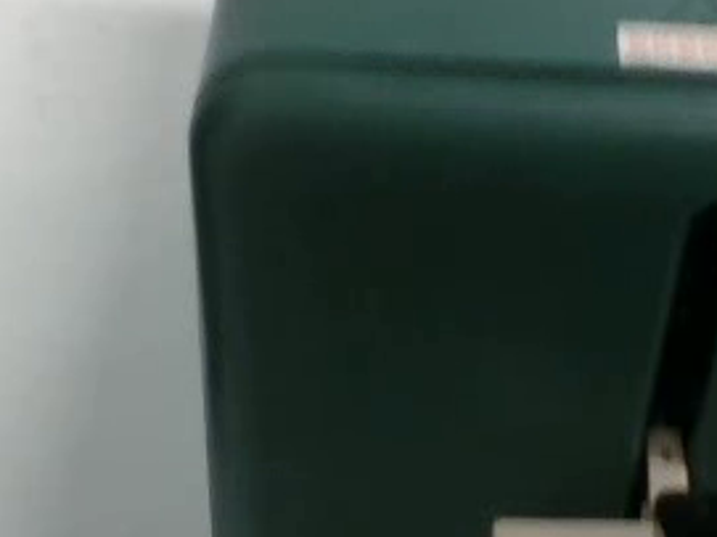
Question: I need to know which is nearer the camera, the point at 321,501 or the toaster seen at 668,292. Format: JSON
Answer: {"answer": "toaster seen at 668,292"}

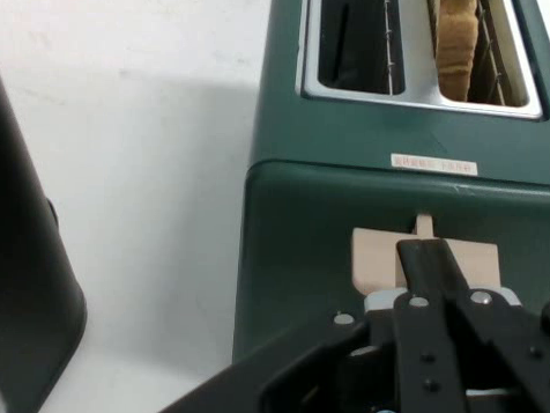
Question: I need to know which is nearer the camera, the point at 149,252 or the lever seen at 426,258. Format: JSON
Answer: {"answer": "lever seen at 426,258"}

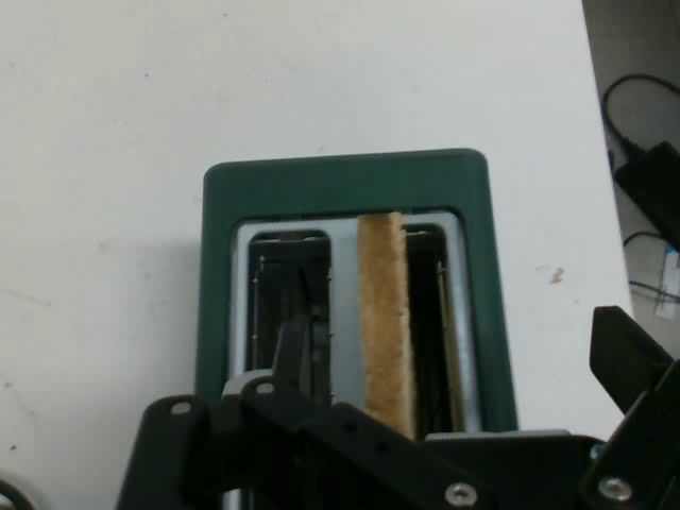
Question: I need to know which is nearer the camera, the bread seen at 383,319 or the point at 490,223. Format: JSON
Answer: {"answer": "bread seen at 383,319"}

